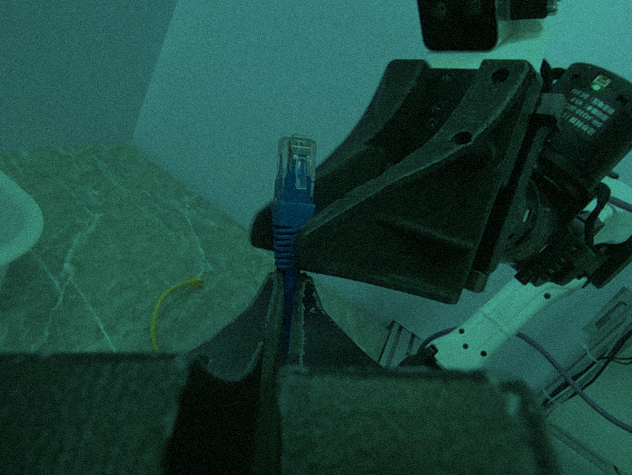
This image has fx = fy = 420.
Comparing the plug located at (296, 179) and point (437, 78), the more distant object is point (437, 78).
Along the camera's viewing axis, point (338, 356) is 7.9 cm out.
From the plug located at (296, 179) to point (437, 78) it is 10.7 cm.
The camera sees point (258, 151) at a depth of 84.4 cm.
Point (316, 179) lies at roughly 16.6 cm from the camera.
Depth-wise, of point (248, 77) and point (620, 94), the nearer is point (620, 94).
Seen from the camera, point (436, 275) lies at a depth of 16.6 cm.
